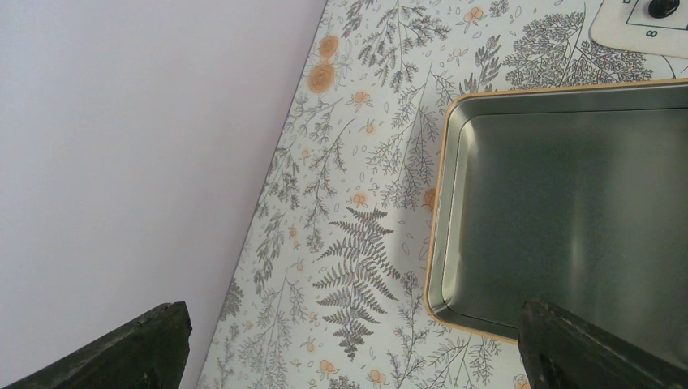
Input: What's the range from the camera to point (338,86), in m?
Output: Close to 0.417 meters.
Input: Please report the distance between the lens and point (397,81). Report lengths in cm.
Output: That's 37.7 centimeters.
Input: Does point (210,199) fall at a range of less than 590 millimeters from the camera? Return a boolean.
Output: true
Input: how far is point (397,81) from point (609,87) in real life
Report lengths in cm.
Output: The distance is about 19.1 centimeters.
